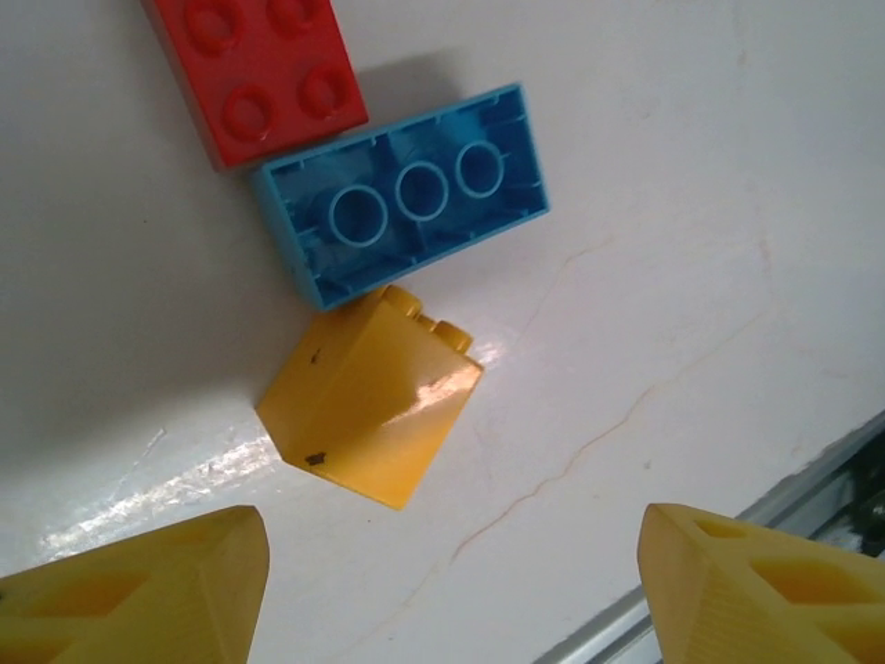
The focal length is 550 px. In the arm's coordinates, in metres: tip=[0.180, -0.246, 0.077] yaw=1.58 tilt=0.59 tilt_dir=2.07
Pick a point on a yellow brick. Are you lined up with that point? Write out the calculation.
Yellow brick: pixel (371, 411)
Where the gripper would land: (383, 470)
Offset right in the picture ≈ -0.002 m
Offset up in the picture ≈ 0.014 m
Picture right, in the arm's axes = (cos(yaw), sin(yaw)) = (cos(1.58), sin(1.58)) = (-0.009, 1.000)
Picture up, in the arm's axes = (-sin(yaw), cos(yaw)) = (-1.000, -0.009)
Move = offset right * picture right + offset up * picture up = -0.002 * (-0.009, 1.000) + 0.014 * (-1.000, -0.009) = (-0.014, -0.002) m
Goal = tip + move = (0.180, -0.246) + (-0.014, -0.002) = (0.166, -0.248) m
Length of the move = sqrt((-0.014)^2 + (-0.002)^2) = 0.014 m
Lined up (within 0.02 m)? 0.014 < 0.02, so yes
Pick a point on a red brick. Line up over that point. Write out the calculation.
Red brick: pixel (257, 69)
Where the gripper would land: (383, 470)
Offset right in the picture ≈ -0.018 m
Offset up in the picture ≈ 0.082 m
Picture right, in the arm's axes = (cos(yaw), sin(yaw)) = (cos(1.58), sin(1.58)) = (-0.009, 1.000)
Picture up, in the arm's axes = (-sin(yaw), cos(yaw)) = (-1.000, -0.009)
Move = offset right * picture right + offset up * picture up = -0.018 * (-0.009, 1.000) + 0.082 * (-1.000, -0.009) = (-0.082, -0.019) m
Goal = tip + move = (0.180, -0.246) + (-0.082, -0.019) = (0.098, -0.265) m
Length of the move = sqrt((-0.082)^2 + (-0.019)^2) = 0.084 m
Lined up before moving (within 0.02 m)? 0.084 >= 0.02, so no
